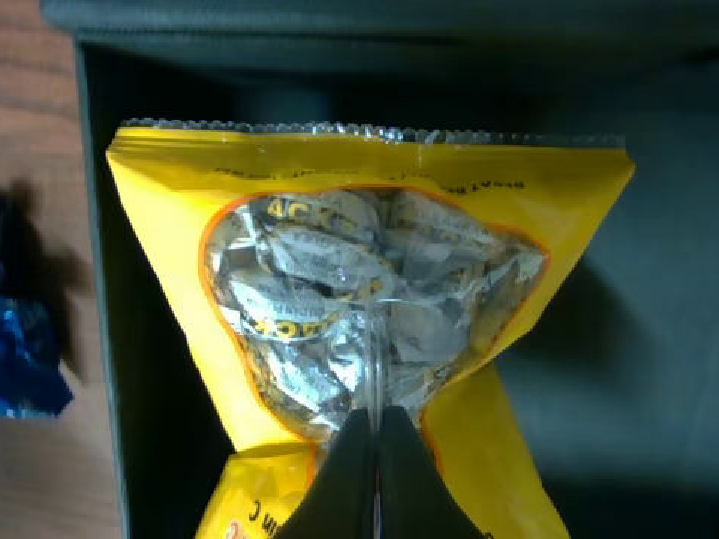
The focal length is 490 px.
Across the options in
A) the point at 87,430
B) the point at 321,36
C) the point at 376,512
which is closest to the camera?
the point at 376,512

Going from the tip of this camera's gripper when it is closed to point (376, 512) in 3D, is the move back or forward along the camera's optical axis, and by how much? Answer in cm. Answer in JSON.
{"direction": "back", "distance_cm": 3.2}

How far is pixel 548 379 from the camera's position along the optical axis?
7.08 inches

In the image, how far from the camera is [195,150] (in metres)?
0.10

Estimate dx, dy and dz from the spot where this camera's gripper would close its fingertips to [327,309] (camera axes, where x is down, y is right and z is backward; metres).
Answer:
(-0.026, -0.008, -0.002)

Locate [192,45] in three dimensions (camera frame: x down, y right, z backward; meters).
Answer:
(-0.047, -0.035, -0.102)

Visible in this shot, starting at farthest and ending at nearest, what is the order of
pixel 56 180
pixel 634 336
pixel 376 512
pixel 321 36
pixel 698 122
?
pixel 56 180, pixel 634 336, pixel 698 122, pixel 321 36, pixel 376 512

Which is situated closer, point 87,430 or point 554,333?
point 554,333

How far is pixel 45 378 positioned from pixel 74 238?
0.188 feet

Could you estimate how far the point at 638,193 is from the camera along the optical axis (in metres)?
0.16

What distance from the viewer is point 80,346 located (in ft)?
0.70

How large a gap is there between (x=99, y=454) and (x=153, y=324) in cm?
13.2

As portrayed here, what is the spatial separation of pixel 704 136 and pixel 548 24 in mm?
102

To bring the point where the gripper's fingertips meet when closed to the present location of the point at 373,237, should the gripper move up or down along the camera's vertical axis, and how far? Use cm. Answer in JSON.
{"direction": "up", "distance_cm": 4.1}

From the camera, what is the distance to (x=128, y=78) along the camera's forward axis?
4.42 inches

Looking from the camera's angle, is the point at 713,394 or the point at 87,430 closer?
the point at 713,394

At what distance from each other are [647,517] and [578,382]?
0.06m

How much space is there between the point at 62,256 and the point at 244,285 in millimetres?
146

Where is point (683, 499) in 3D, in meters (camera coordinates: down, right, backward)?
(0.088, 0.125, -0.183)

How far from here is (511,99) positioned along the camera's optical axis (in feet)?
0.51

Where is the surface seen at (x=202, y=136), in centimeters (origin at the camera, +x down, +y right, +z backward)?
(-2.8, -3.3, -10.2)

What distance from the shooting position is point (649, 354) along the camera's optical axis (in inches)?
6.74

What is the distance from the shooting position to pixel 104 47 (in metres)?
0.10

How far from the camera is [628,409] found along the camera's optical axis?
0.18 m

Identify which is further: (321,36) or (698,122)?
(698,122)

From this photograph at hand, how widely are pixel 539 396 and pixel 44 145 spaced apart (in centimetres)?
21.6

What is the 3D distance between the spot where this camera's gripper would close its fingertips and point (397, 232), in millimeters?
42
